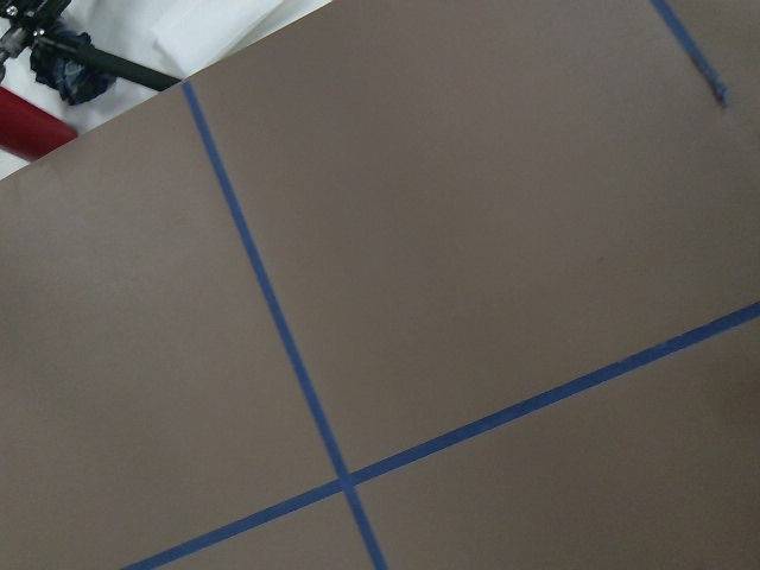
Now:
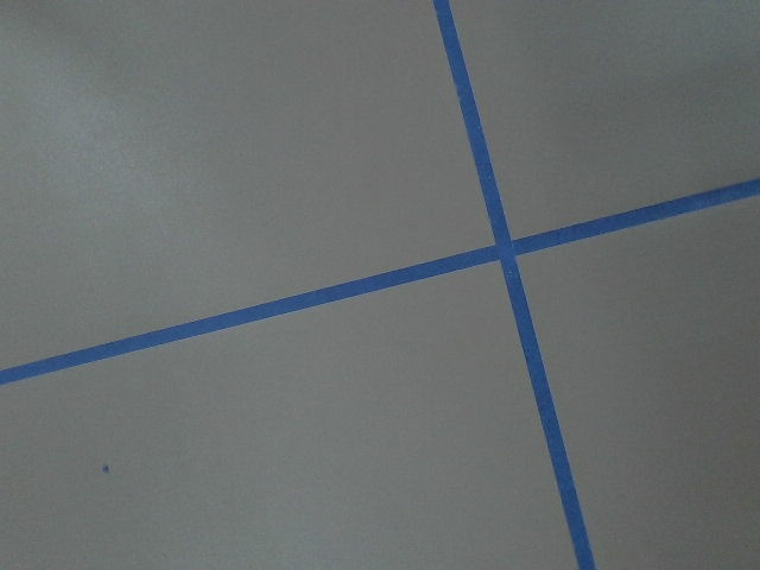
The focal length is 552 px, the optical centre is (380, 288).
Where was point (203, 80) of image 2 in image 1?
[106, 374]
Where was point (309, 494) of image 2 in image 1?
out of view
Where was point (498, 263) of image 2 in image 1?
[343, 492]
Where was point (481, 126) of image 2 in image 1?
[312, 385]
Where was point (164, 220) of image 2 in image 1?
[88, 490]
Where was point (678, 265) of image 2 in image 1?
[477, 479]
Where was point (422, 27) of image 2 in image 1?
[259, 314]
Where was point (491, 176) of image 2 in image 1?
[324, 424]
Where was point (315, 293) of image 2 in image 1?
[205, 537]
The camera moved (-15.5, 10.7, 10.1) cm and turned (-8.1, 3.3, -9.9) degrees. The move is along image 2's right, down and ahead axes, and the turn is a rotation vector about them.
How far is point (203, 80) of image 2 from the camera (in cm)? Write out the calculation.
In image 1: (106, 374)
Lens distortion: small
With the camera's turn undone = (106, 374) rotated by (8.1, -3.3, 9.9) degrees = (63, 245)
Parallax in y = 245 - 80 = 165 px
Pixels from centre = 245 - 288 = -43 px
Depth = (focal length · move down - pixels from centre · move ahead) / parallax = (552 · 10.7 - (-43) · 10.1) / 165 = (5906.4 - (-434.3)) / 165 = 6340.7 / 165 = 38.4 cm
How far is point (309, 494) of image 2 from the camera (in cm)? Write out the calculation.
In image 1: out of view, so can't triangulate
Estimated depth ≈ 36.4 cm
